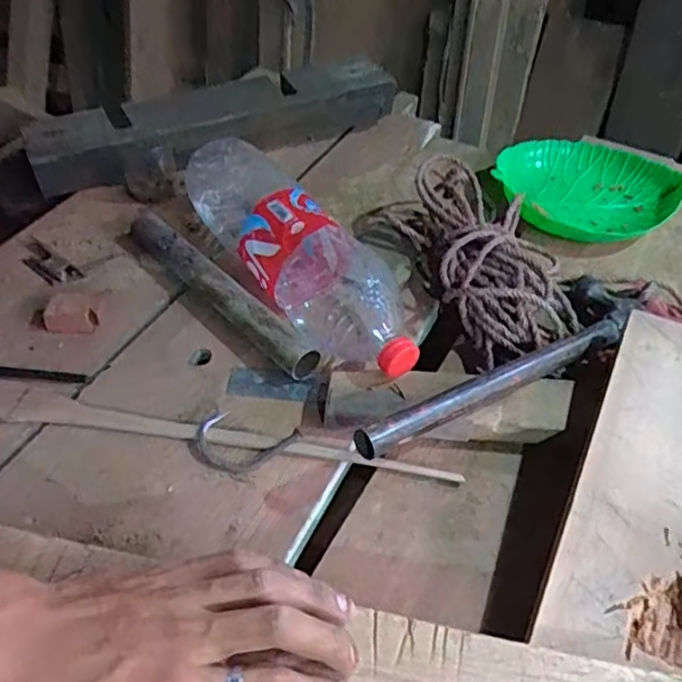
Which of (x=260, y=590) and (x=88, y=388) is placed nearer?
(x=260, y=590)

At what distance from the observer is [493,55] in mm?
803

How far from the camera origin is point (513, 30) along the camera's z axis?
0.801 meters

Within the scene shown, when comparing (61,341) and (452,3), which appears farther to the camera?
(452,3)

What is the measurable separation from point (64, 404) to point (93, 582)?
7.85 inches

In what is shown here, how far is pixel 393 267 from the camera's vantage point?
0.583 metres

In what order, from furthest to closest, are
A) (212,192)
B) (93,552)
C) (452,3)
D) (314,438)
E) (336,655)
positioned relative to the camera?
(452,3)
(212,192)
(314,438)
(93,552)
(336,655)

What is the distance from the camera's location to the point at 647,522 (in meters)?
0.383

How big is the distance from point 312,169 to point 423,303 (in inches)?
9.59

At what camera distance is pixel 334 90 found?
74.5 centimetres

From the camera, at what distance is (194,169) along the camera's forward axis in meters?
0.629

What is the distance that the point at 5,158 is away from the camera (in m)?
0.809

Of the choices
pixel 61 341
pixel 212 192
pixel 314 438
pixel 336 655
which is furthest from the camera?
pixel 212 192

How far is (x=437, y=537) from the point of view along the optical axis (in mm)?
422

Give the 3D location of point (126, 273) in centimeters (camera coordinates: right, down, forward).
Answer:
(-21.0, -6.6, 60.0)

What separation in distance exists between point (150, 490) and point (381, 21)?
27.85 inches

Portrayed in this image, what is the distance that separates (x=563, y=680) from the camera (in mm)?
315

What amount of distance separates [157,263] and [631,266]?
47.1 cm

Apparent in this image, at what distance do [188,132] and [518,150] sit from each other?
377mm

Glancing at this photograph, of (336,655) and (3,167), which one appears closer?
(336,655)

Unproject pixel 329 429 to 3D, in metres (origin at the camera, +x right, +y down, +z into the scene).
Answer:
(-0.009, 0.067, 0.468)

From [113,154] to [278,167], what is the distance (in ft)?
0.607

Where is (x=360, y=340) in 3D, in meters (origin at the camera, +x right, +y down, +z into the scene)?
(0.016, -0.001, 0.517)
